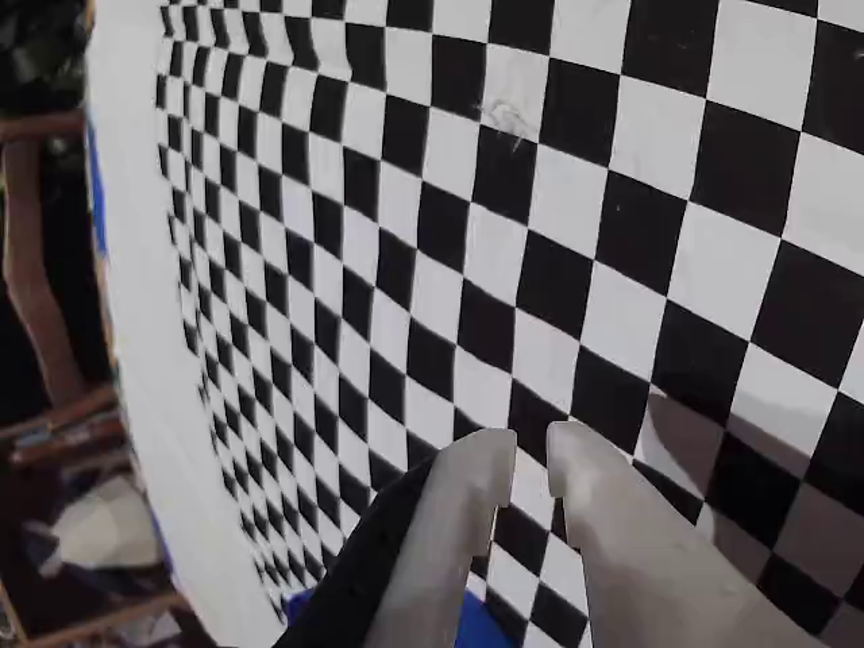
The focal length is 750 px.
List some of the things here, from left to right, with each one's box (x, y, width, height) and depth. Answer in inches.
1. wooden chair: [0, 111, 86, 295], 27.3 in
2. blue object: [88, 117, 19, 139], 20.2 in

